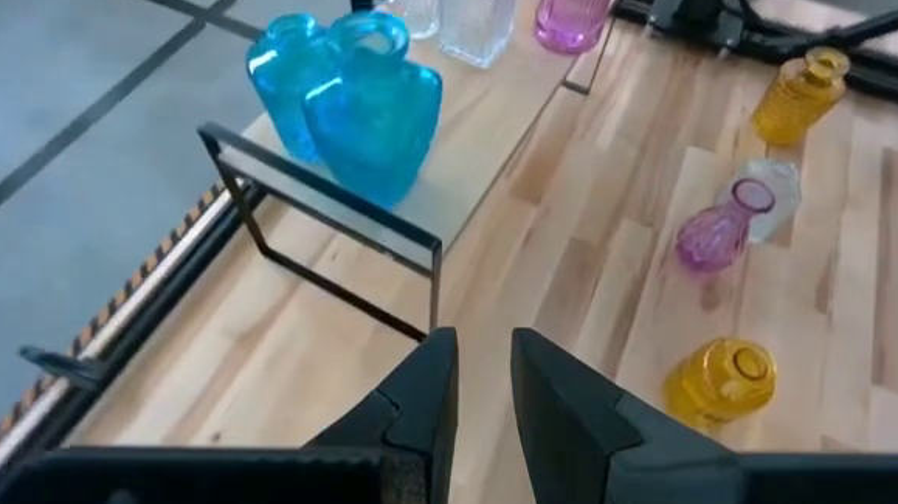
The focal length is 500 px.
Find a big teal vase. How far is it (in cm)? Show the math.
Position in the image: (351, 98)
Edge pixels: (263, 37), (431, 140)
Apparent size = sqrt((431 - 263)^2 + (140 - 37)^2) = 197 px
Actual size: about 12.5 cm
Depth = focal length * actual size / apparent size = 500 * 12.5 / 197 = 31.7 cm
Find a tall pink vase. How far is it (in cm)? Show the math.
Position in the image: (571, 17)
Edge pixels: (540, 5), (605, 21)
Apparent size = sqrt((605 - 540)^2 + (21 - 5)^2) = 67 px
Actual size: about 6.1 cm
Depth = focal length * actual size / apparent size = 500 * 6.1 / 67 = 45.5 cm
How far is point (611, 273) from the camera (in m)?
0.518
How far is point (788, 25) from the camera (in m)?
0.703
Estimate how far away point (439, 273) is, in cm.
34.9
